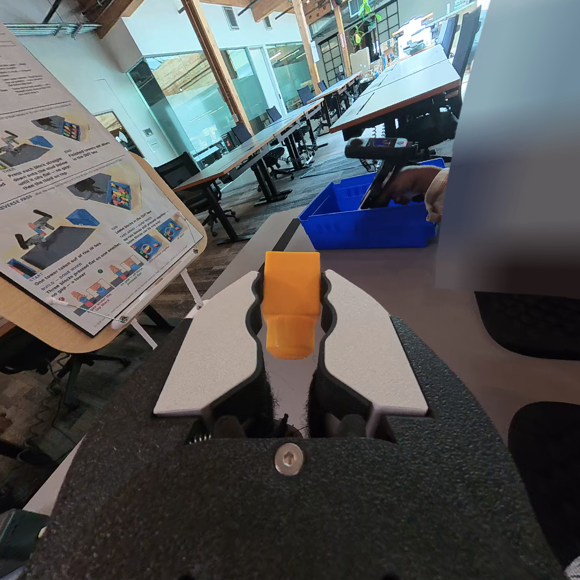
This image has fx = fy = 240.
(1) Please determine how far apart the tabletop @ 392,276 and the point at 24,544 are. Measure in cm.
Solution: roughly 66 cm
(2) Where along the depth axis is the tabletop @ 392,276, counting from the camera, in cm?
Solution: roughly 47 cm
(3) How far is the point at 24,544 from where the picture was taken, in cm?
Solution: roughly 31 cm
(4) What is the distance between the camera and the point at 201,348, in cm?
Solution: roughly 8 cm
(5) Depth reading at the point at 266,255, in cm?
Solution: roughly 14 cm
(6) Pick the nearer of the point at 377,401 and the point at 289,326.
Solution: the point at 377,401
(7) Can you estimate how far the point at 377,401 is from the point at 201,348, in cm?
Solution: roughly 6 cm
